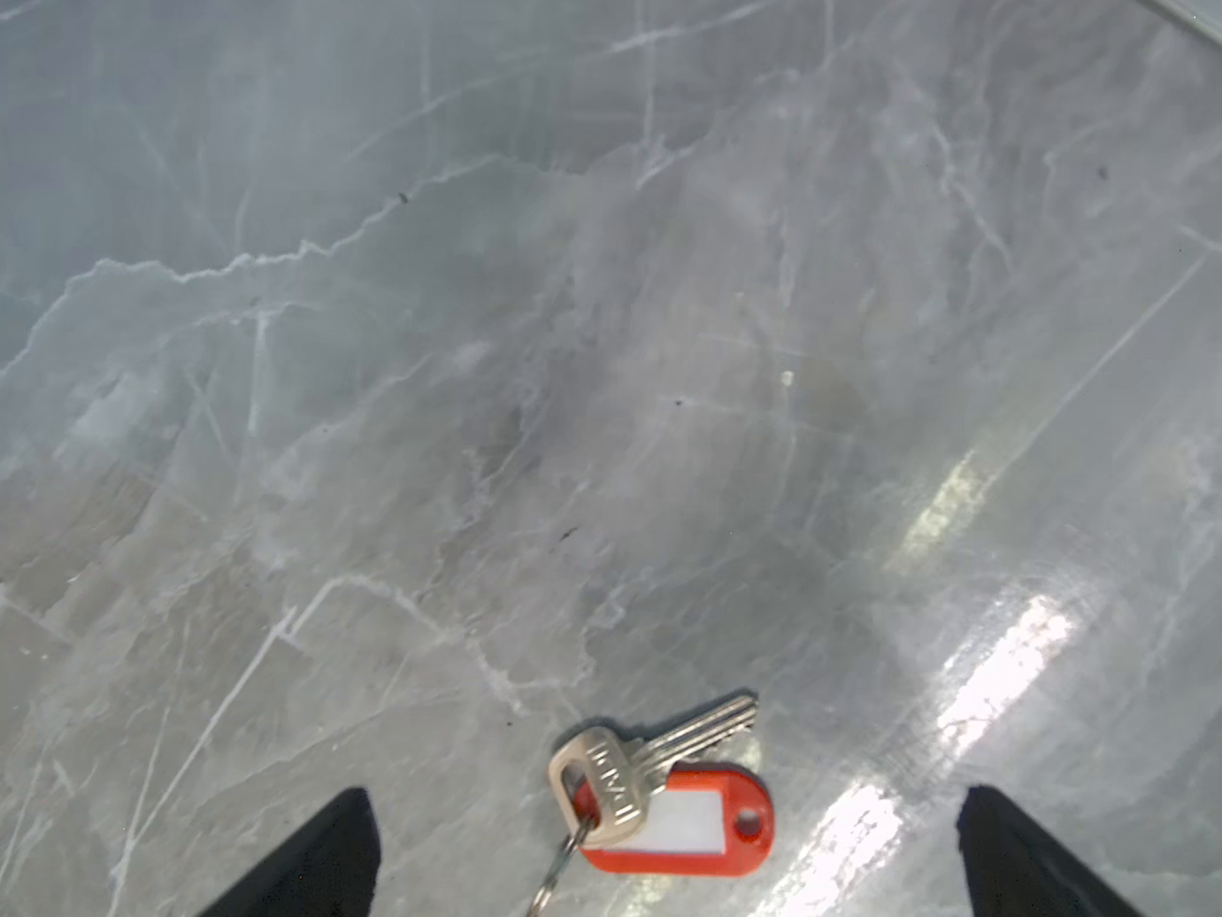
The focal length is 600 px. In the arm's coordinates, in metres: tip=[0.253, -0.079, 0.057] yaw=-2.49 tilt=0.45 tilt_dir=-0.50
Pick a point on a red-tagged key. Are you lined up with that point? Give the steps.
Red-tagged key: pixel (645, 780)
Going straight down, the gripper lands at: (699, 692)
Offset right in the picture ≈ -0.014 m
Offset up in the picture ≈ -0.021 m
Picture right, in the arm's axes = (cos(yaw), sin(yaw)) = (cos(-2.49), sin(-2.49)) = (-0.795, -0.606)
Picture up, in the arm's axes = (-sin(yaw), cos(yaw)) = (0.606, -0.795)
Move = offset right · picture right + offset up · picture up = -0.014 · (-0.795, -0.606) + (-0.021) · (0.606, -0.795) = (-0.002, 0.025) m
New position = tip + move = (0.253, -0.079) + (-0.002, 0.025) = (0.251, -0.054) m
Length of the move = √((-0.002)² + 0.025²) = 0.025 m
Lined up (within 0.02 m)? 0.025 ≥ 0.02, so no
